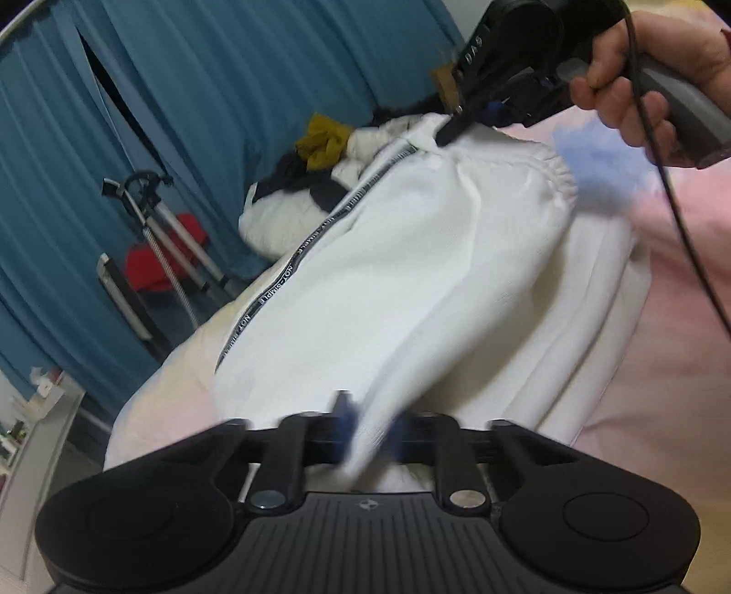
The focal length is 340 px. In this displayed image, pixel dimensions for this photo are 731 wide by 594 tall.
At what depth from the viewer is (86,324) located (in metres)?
1.230

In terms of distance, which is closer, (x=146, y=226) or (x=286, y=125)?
(x=146, y=226)

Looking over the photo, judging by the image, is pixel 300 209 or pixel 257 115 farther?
pixel 257 115

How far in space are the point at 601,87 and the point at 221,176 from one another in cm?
143.7

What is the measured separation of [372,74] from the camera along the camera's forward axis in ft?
4.297

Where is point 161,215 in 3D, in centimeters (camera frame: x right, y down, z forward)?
(-76.0, -35.9, 105.1)

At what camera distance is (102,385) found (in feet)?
4.427

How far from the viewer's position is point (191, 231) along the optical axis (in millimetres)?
1274

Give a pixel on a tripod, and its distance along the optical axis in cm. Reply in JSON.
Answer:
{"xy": [156, 224], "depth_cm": 110.1}

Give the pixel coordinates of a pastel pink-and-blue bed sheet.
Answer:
[676, 320]

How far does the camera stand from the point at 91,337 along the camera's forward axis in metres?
1.258

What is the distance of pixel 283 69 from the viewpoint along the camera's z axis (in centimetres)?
117.5

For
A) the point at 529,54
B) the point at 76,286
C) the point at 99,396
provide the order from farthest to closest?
the point at 99,396
the point at 76,286
the point at 529,54

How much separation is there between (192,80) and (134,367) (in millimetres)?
1360

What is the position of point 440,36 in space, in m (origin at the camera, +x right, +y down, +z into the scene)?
(0.370, -1.437, 1.322)

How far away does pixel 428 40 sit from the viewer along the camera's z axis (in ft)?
4.314

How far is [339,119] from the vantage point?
53.61 inches

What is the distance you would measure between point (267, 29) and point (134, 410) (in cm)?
152.4

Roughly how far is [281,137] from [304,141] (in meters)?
0.288
